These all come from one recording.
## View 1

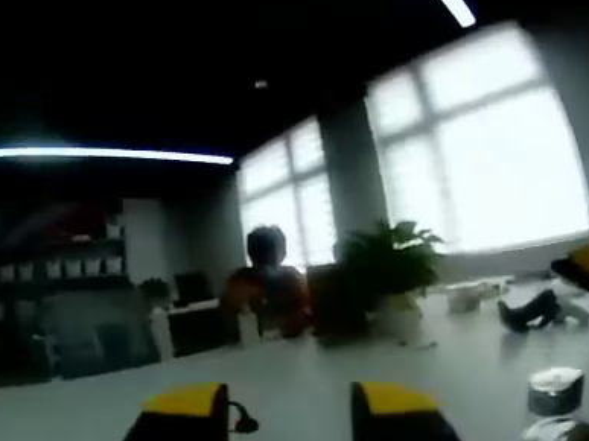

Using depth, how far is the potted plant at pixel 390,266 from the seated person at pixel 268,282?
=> 0.56 meters
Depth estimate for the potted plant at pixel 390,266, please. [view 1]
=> 0.97 meters
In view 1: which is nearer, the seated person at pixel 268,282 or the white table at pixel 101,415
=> The white table
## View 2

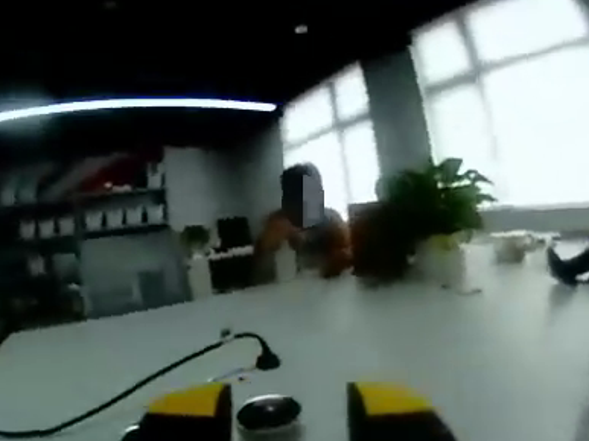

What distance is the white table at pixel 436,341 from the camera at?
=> 0.44 meters
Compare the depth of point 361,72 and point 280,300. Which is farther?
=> Point 361,72
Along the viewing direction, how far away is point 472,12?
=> 2.05 meters
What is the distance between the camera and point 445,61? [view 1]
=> 2.41 meters
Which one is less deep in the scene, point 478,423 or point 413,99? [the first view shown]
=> Point 478,423
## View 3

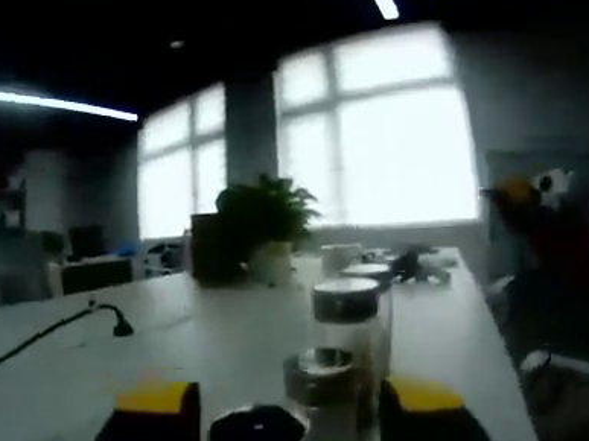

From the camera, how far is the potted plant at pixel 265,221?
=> 1.12 meters
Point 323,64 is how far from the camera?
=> 2.92 meters
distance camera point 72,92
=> 3.34 meters
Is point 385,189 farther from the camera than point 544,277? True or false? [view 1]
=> True
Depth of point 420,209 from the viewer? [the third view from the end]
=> 2.71 meters
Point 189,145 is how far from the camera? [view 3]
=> 3.89 meters
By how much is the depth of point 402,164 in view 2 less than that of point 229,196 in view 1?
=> 2.17 meters
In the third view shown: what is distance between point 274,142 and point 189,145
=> 1.34 meters
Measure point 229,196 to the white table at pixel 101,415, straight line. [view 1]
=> 4.87 meters
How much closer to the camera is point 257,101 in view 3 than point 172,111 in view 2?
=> 1.32 meters
